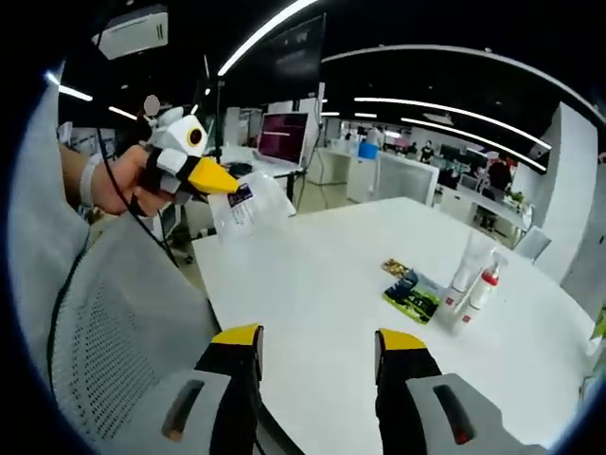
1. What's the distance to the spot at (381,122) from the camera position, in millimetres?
It's 4802 millimetres away.
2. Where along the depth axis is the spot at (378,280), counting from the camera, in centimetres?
43.1 centimetres.
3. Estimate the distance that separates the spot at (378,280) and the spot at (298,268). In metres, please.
Estimated: 0.181 metres.
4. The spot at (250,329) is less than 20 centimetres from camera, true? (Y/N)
Y
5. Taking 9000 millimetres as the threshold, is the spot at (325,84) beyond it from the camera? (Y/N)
N
